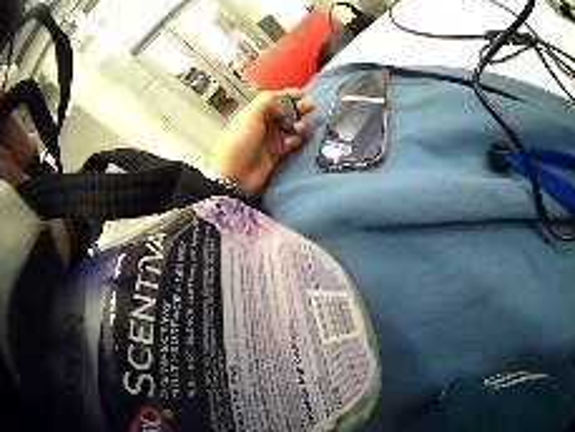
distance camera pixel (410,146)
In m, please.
Looks like 0.117 m.
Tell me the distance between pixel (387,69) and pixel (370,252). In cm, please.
Estimated: 22.7 cm.
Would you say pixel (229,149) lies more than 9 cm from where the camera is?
Yes.
